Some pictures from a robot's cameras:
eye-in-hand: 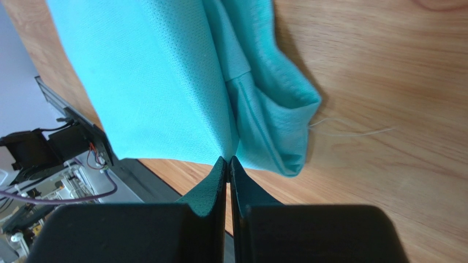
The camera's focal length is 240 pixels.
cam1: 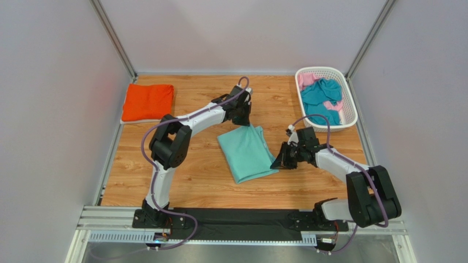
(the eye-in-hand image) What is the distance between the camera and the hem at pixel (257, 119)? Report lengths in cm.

That's 13.9 cm.

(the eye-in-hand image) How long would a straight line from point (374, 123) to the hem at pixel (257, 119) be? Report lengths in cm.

~6.0 cm

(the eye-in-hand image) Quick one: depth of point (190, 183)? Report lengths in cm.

28.7 cm from the camera.

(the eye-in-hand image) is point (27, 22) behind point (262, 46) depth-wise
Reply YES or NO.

YES

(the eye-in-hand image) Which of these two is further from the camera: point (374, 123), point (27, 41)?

My answer is point (27, 41).

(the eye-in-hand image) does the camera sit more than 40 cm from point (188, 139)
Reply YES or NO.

NO

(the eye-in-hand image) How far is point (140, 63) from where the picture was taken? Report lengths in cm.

18.6 cm from the camera.

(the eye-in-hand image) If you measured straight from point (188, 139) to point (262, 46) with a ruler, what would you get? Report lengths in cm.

It comes to 9.0 cm.

